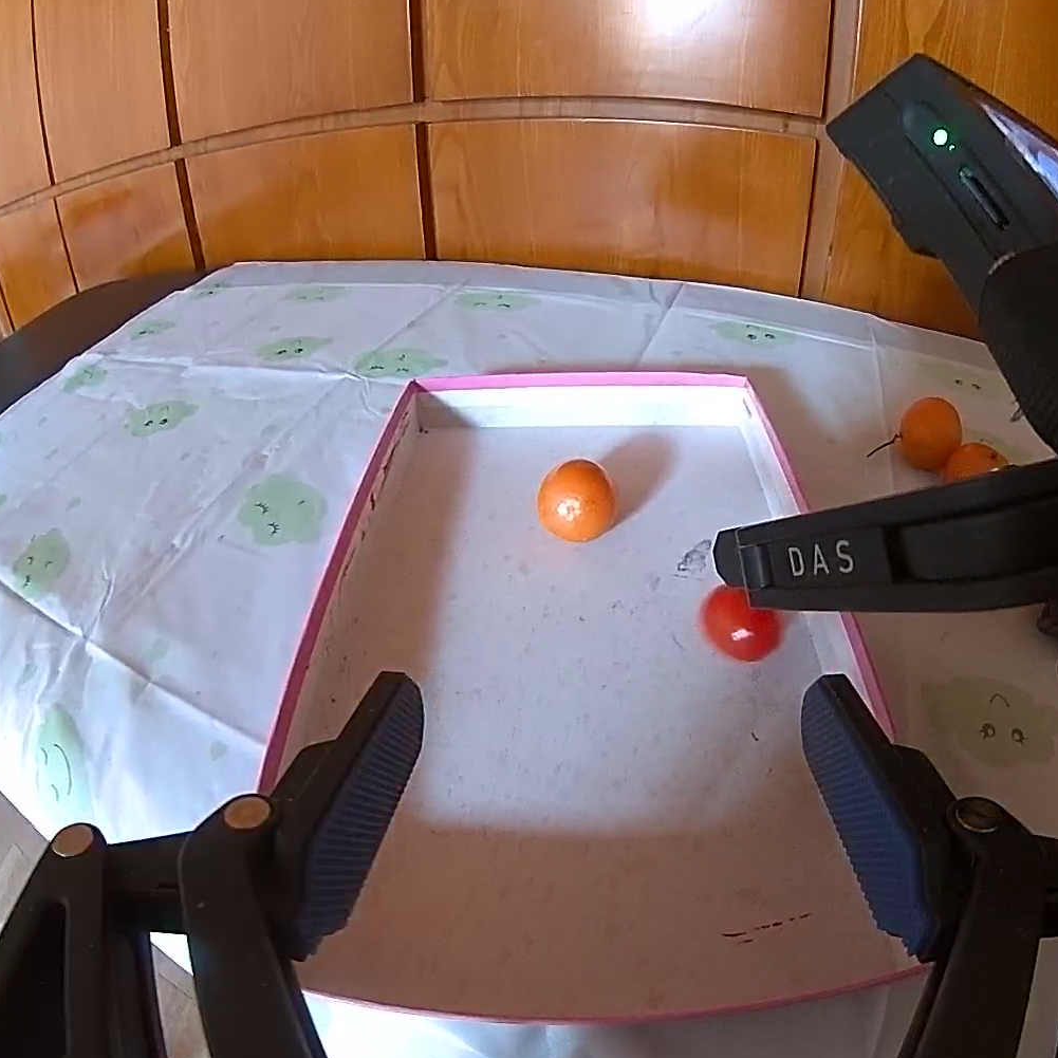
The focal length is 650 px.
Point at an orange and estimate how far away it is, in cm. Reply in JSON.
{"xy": [576, 497], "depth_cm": 26.1}
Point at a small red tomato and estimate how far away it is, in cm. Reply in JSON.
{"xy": [741, 630], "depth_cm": 22.1}
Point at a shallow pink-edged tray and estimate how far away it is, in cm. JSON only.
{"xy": [612, 835], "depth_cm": 17.9}
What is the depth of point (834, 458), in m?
0.344
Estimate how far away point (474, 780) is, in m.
0.193
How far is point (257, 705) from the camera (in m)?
0.210
